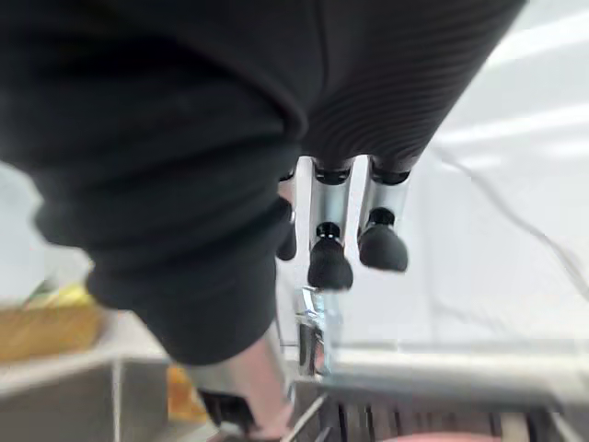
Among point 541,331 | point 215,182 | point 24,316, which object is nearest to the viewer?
point 215,182

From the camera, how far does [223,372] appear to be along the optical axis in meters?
0.07

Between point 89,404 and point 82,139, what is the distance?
61.3cm

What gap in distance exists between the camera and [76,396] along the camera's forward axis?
0.46 m

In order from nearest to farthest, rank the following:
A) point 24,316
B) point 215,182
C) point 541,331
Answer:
point 215,182, point 541,331, point 24,316

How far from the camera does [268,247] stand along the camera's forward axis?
61 mm

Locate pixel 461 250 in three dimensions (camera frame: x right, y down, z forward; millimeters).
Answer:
(258, 28, 411)

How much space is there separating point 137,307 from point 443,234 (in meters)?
0.46

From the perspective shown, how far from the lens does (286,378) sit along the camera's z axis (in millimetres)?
87

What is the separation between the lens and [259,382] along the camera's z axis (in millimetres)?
75

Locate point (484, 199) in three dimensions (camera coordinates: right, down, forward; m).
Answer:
(0.288, -0.047, 0.405)

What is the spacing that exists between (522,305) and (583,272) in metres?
0.08

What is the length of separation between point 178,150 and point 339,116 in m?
0.04

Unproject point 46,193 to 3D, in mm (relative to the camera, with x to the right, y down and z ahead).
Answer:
(-44, -7, 50)

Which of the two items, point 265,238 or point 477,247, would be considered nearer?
point 265,238

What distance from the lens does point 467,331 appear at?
15.49 inches

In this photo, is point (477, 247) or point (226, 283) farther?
point (477, 247)

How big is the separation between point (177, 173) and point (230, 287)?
0.03 meters

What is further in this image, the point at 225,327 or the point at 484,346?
the point at 484,346

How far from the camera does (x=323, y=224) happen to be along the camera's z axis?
0.444 ft

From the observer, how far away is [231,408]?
0.248 feet

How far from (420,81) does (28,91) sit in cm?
7.2

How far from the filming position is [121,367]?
52.3 cm
